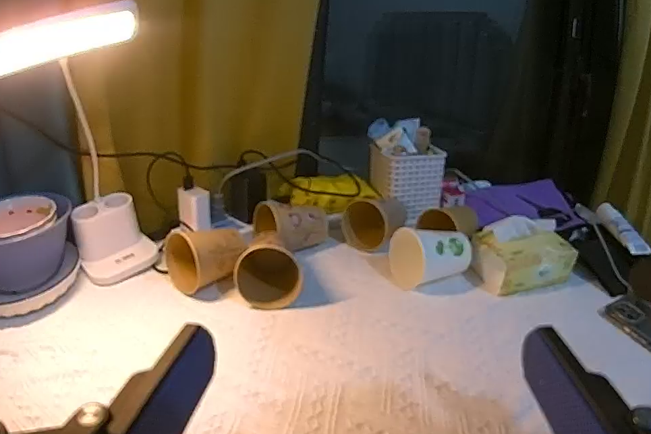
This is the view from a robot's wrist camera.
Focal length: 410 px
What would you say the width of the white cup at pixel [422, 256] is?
Around 59 mm.
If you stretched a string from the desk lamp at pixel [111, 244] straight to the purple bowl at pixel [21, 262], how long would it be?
Around 137 mm.
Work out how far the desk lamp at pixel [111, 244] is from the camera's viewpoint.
Around 458 mm.
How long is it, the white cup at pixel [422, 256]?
Around 102 mm.
